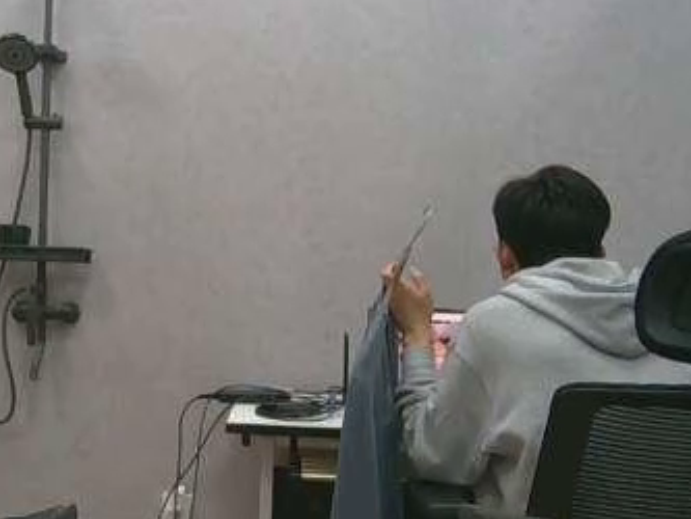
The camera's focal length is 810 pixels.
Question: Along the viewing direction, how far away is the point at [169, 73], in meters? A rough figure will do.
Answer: ~2.33 meters.

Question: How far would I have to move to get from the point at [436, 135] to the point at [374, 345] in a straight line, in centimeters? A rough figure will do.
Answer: ~109 centimeters.

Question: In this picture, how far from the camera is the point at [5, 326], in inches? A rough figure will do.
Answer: ~90 inches.

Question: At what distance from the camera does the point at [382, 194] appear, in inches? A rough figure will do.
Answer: ~93 inches.

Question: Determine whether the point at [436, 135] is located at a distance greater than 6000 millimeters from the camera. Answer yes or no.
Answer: No.

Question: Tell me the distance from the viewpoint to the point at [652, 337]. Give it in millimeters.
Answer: ~1076 millimeters.

